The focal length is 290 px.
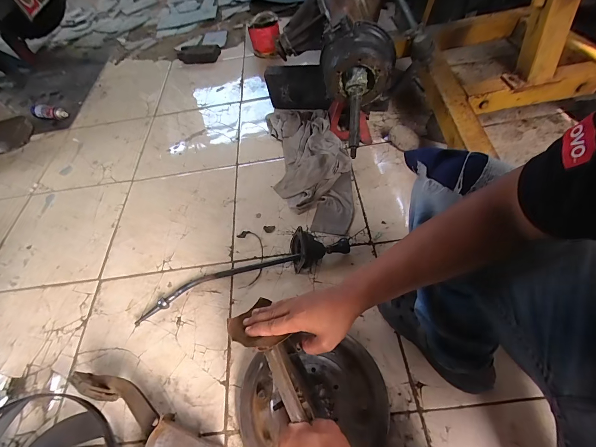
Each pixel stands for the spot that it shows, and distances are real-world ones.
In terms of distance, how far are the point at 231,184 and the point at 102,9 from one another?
1.777 meters

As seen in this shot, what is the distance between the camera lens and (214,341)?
721 mm

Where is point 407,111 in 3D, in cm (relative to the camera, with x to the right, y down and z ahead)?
(39.1, -39.7, 103.9)

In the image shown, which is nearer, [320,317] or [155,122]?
[320,317]

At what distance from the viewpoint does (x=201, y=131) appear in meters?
1.191

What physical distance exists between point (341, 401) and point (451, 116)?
745mm

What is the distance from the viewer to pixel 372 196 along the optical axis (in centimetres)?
90.2

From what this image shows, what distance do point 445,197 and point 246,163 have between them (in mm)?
802

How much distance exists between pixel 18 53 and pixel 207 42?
37.01 inches

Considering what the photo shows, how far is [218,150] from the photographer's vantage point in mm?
1101

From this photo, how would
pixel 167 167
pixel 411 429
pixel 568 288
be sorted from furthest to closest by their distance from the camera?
1. pixel 167 167
2. pixel 411 429
3. pixel 568 288

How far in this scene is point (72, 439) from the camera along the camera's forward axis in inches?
22.13

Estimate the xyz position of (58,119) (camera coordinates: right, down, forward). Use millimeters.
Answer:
(-1023, -446, 1249)

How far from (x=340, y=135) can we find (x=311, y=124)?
0.109 metres

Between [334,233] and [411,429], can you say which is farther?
[334,233]

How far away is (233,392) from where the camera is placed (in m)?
0.657

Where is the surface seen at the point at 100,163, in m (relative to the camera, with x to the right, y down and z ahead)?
(-0.753, -0.228, 1.114)

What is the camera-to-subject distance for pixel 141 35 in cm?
165.3

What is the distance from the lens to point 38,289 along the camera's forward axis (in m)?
0.837

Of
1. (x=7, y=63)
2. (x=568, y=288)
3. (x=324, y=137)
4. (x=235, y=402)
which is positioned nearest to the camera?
(x=568, y=288)

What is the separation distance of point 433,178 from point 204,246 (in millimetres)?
682

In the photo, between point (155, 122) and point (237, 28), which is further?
point (237, 28)

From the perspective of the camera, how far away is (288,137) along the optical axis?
107.1 cm
